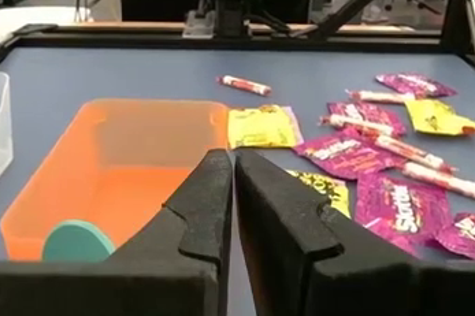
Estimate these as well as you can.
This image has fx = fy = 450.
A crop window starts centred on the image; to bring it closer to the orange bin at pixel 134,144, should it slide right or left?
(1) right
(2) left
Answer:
(2) left
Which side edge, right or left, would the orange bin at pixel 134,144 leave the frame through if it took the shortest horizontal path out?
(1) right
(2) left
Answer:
(2) left
